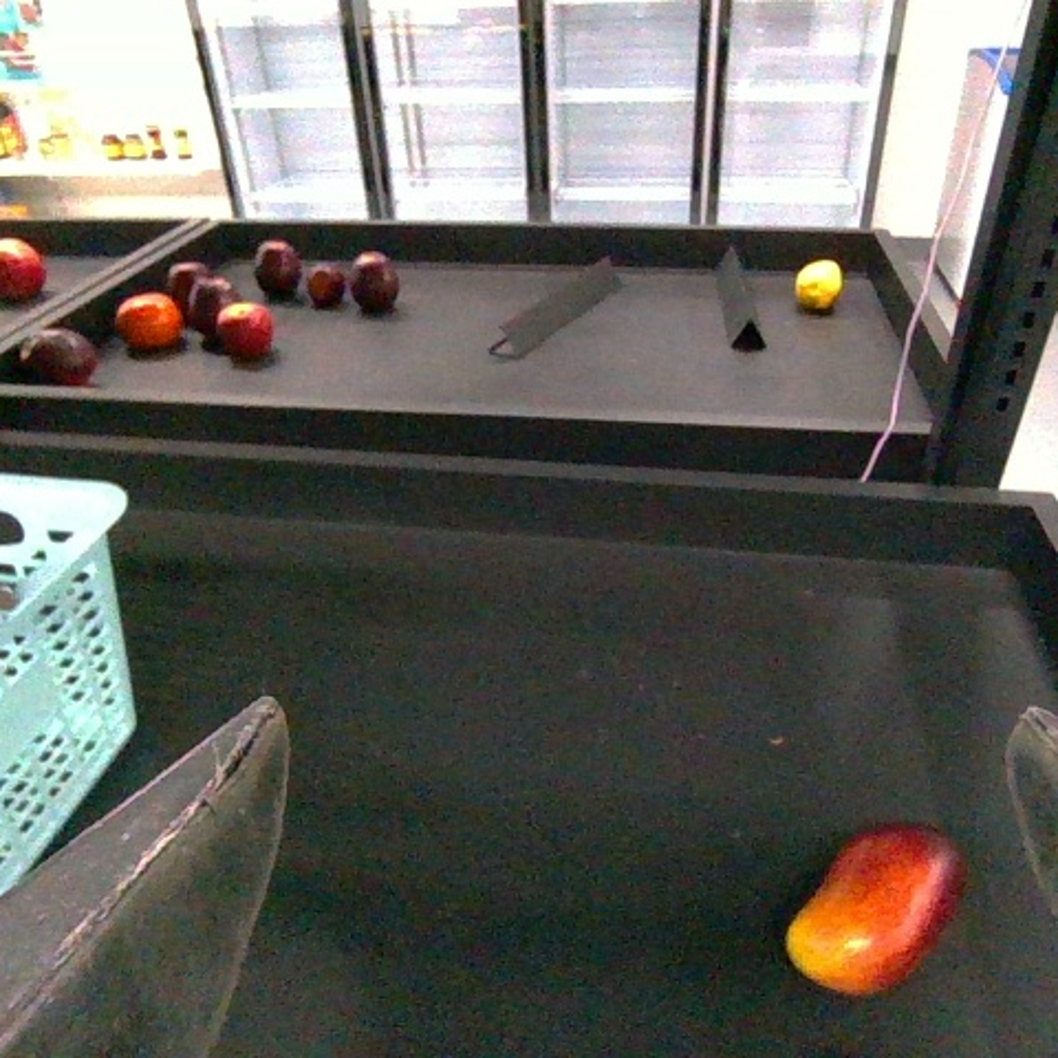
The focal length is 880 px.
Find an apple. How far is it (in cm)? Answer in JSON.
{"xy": [9, 265], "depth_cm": 141.1}
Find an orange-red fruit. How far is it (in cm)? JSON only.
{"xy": [880, 909], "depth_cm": 45.3}
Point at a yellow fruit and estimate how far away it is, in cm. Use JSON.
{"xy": [818, 281], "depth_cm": 127.6}
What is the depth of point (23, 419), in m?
0.993
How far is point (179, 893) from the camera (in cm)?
7.5
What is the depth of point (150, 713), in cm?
63.4
